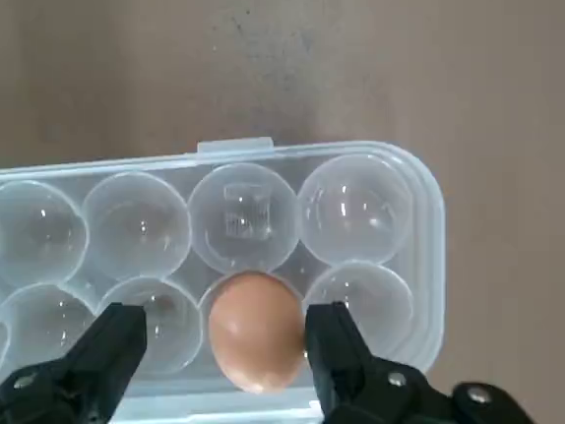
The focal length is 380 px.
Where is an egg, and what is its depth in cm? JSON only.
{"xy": [255, 318], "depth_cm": 15.5}
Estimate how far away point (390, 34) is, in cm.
17.7
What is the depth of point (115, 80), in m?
0.184
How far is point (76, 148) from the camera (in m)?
0.189
